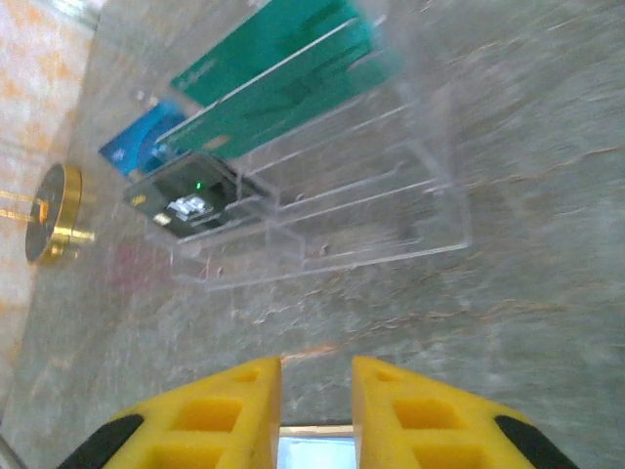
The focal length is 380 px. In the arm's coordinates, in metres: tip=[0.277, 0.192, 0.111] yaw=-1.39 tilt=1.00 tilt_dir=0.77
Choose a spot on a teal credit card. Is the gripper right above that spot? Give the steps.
Teal credit card: pixel (283, 83)
Going straight down, the gripper lands at: (463, 366)
Gap right in the picture ≈ -0.020 m
Gap up in the picture ≈ 0.100 m
Picture right, in the arm's axes = (cos(yaw), sin(yaw)) = (cos(-1.39), sin(-1.39)) = (0.180, -0.984)
Picture up, in the arm's axes = (-sin(yaw), cos(yaw)) = (0.984, 0.180)
Move = gap right × picture right + gap up × picture up = -0.020 × (0.180, -0.984) + 0.100 × (0.984, 0.180) = (0.095, 0.038) m
Target = tip + move = (0.277, 0.192) + (0.095, 0.038) = (0.372, 0.230) m
Distance to move = √(0.095² + 0.038²) = 0.102 m
Lined up (within 0.02 m)? 0.102 ≥ 0.02, so no
